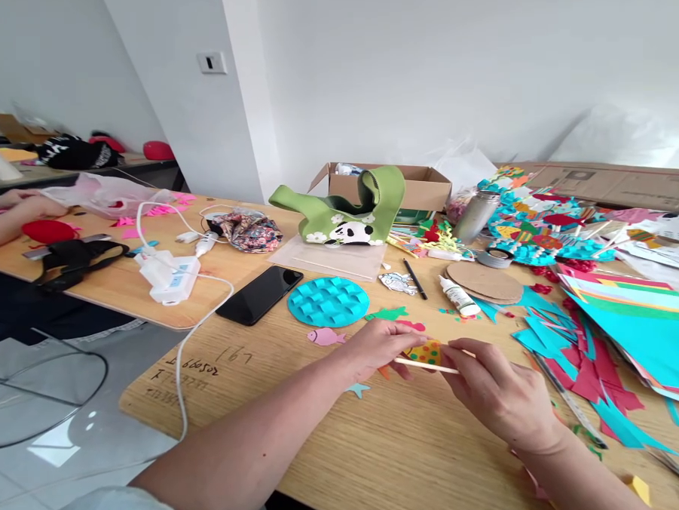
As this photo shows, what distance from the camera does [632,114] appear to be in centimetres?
68.6

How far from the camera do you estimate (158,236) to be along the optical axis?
62.9 centimetres

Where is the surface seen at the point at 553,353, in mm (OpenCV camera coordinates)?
(325, 198, 360)

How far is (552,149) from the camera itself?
2.920 feet

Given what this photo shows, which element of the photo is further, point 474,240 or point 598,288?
point 474,240

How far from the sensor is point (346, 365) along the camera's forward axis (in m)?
0.238

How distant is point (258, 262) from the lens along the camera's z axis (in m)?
0.531

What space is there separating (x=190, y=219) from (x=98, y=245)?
27.9 cm

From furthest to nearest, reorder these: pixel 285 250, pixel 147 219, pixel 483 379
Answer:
pixel 147 219
pixel 285 250
pixel 483 379

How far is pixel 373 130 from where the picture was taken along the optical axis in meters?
1.255

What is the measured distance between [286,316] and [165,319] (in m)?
0.198

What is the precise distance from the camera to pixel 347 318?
38.8 centimetres

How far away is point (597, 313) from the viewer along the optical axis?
416 millimetres

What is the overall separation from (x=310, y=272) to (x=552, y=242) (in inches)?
21.45

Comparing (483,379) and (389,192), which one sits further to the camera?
(389,192)

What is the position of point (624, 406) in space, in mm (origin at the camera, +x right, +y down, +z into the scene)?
(359, 253, 299)

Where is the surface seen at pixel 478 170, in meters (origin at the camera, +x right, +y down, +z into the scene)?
(0.533, -0.428, 0.924)

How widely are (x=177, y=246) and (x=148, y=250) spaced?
0.608 feet

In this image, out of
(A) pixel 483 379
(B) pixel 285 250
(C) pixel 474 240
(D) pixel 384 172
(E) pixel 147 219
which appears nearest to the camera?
(A) pixel 483 379

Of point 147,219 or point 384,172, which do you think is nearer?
point 384,172

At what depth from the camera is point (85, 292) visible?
42.4 cm

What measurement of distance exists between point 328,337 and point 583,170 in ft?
3.282

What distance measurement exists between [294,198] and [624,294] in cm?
70.9
